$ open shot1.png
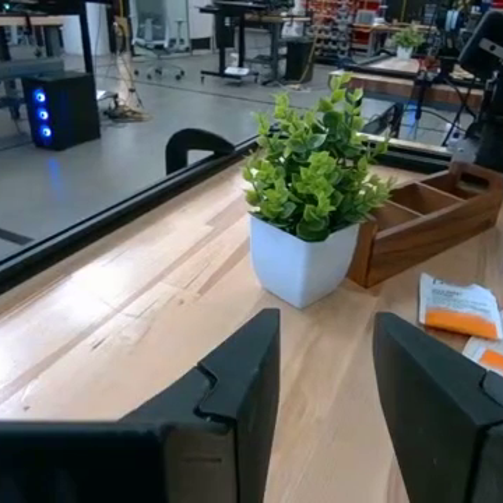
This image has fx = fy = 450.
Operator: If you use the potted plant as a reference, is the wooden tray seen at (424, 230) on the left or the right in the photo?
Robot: right
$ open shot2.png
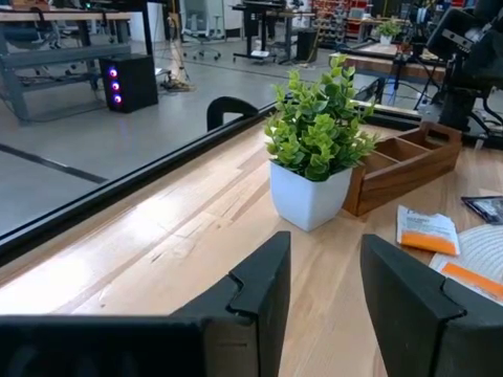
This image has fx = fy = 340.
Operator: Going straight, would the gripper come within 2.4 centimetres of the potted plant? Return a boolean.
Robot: true
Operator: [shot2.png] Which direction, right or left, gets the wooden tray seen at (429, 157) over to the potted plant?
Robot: left
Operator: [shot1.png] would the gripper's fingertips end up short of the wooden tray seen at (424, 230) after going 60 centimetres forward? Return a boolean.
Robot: false
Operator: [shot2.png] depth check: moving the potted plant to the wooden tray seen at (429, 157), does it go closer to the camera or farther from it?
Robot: farther
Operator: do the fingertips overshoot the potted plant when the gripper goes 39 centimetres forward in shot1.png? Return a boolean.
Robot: true
